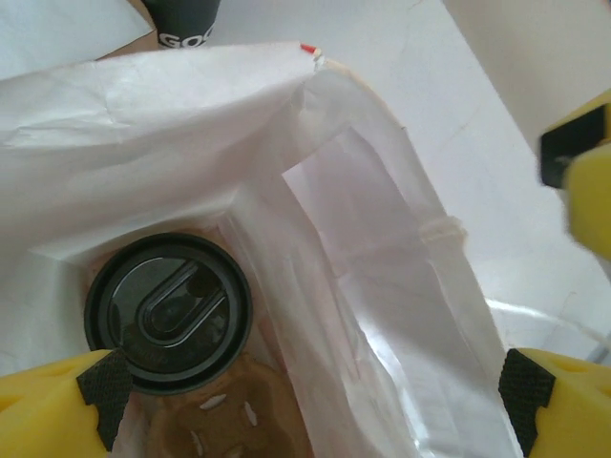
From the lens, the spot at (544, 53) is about 47.5 cm away.
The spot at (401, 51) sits 46.0 cm from the camera.
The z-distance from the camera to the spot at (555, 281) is 46.6 cm.
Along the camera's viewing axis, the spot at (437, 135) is 45.2 cm out.
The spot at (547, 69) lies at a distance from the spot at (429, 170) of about 22.2 cm.
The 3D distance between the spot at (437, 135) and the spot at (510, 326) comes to 24.0 cm.
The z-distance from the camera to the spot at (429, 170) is 43.6 cm.
